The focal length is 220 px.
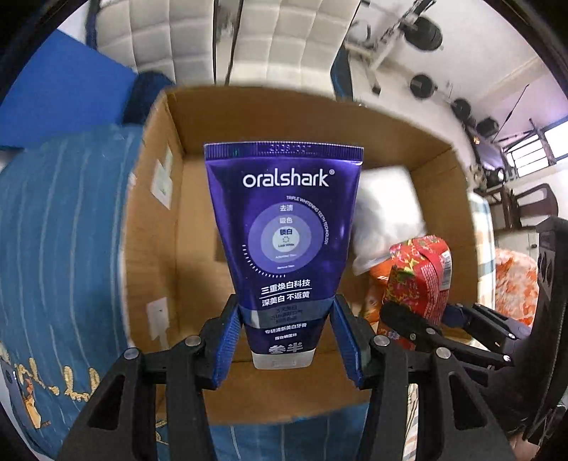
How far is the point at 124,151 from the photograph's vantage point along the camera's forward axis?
212mm

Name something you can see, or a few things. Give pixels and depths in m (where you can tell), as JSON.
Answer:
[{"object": "purple oralshark toothpaste tube", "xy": [284, 220], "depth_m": 0.084}, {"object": "blue bedcover", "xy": [60, 227]}, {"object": "red packet", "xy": [419, 279], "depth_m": 0.144}, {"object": "open cardboard box", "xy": [198, 116]}]

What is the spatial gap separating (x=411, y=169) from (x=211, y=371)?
1.272ft

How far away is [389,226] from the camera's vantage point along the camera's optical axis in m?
0.234

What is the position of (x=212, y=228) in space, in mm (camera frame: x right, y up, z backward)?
(-82, 15, -235)

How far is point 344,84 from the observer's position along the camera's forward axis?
1.047m

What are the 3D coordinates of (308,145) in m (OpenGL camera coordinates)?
(0.008, 0.034, -0.073)

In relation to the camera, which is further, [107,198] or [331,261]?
[107,198]

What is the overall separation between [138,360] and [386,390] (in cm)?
9.0

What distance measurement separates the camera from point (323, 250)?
93 millimetres

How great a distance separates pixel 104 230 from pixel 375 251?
0.324 metres

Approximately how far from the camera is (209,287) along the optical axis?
224 millimetres

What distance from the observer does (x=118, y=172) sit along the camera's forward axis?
20.9 cm

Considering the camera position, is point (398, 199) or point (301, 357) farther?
point (398, 199)

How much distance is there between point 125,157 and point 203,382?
0.933 ft

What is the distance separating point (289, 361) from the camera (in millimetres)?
128

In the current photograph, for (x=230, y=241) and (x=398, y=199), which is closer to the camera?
(x=230, y=241)

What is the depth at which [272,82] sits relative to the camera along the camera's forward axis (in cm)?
64.2
